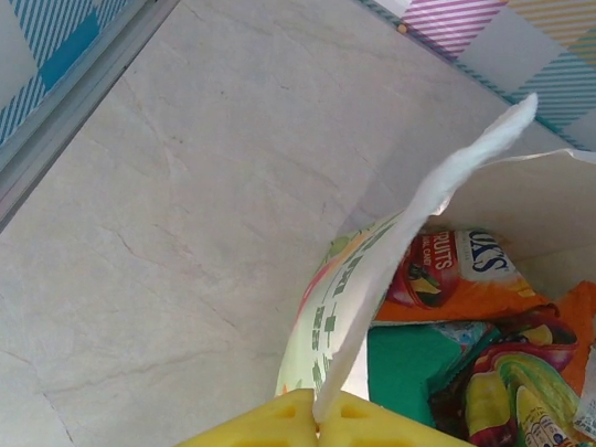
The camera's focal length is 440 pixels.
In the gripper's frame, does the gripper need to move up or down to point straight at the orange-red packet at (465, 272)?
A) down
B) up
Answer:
A
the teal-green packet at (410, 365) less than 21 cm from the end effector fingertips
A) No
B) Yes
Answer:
B
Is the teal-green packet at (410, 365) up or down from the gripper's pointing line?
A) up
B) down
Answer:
B
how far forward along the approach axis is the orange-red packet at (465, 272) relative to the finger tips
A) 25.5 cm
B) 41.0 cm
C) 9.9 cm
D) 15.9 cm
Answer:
D
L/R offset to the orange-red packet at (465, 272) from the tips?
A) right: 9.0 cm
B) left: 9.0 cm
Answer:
A
